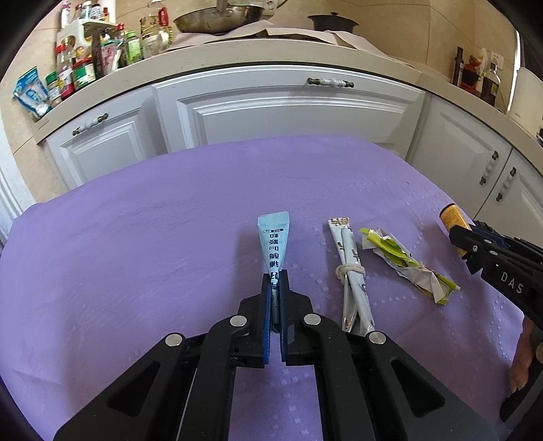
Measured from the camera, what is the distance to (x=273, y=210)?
188 mm

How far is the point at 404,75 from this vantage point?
0.419 meters

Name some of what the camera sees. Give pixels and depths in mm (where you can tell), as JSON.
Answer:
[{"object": "pan", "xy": [217, 17]}, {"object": "purple cloth", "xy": [135, 237], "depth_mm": 165}, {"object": "crumpled green-yellow wrapper", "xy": [407, 265], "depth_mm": 132}, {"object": "white tied wrapper", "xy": [351, 271], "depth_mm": 132}, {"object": "light blue printed packet", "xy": [273, 241], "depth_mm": 136}]

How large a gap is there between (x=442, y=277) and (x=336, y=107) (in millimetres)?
480

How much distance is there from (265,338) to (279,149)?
0.241 meters

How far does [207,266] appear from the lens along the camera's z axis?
0.148 meters

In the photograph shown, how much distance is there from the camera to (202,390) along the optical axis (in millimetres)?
41

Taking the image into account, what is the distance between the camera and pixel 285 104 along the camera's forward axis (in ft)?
1.379

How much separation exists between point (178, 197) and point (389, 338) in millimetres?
213

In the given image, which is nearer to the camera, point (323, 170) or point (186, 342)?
point (186, 342)

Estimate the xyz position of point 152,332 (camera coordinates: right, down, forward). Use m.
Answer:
(-0.083, 0.071, 0.111)

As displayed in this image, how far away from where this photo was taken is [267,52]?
0.338 meters

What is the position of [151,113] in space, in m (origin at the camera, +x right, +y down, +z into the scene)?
(-0.287, -0.268, 0.368)

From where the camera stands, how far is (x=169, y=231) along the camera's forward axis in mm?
170

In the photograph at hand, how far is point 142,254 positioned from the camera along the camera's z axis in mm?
153

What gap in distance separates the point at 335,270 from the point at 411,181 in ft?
0.612

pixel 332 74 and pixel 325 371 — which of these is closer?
pixel 325 371
